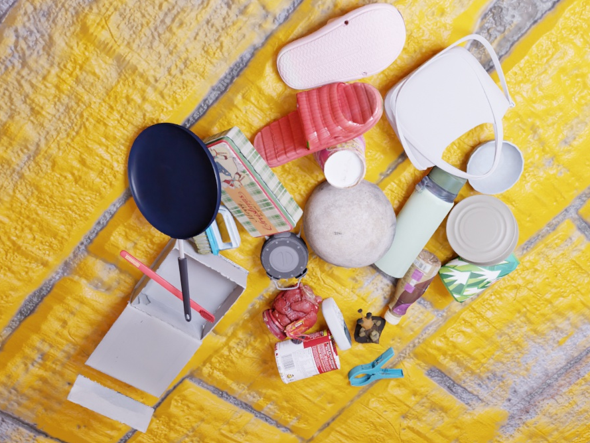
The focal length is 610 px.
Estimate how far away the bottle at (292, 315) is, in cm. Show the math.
Edge pixels: (313, 291), (272, 334)
Actual size: about 11.6 cm
Size in pixels = sqrt((313 - 272)^2 + (334 - 291)^2) = 59 px
Depth = focal length * actual size / size in pixels = 610 * 11.6 / 59 = 119.9 cm
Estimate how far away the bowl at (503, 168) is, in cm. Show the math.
Edge pixels: (466, 167), (523, 167)
Actual size: about 10.5 cm
Size in pixels = 523 - 466 = 57 px
Depth = focal length * actual size / size in pixels = 610 * 10.5 / 57 = 112.4 cm
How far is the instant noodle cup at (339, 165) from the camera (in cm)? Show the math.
Edge pixels: (316, 161), (365, 143)
Actual size: about 8.9 cm
Size in pixels = sqrt((365 - 316)^2 + (161 - 143)^2) = 52 px
Depth = focal length * actual size / size in pixels = 610 * 8.9 / 52 = 104.4 cm
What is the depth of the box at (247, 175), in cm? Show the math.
Edge pixels: (210, 136), (282, 231)
Actual size: about 20.7 cm
Size in pixels = sqrt((282 - 210)^2 + (231 - 136)^2) = 119 px
Depth = focal length * actual size / size in pixels = 610 * 20.7 / 119 = 106.1 cm
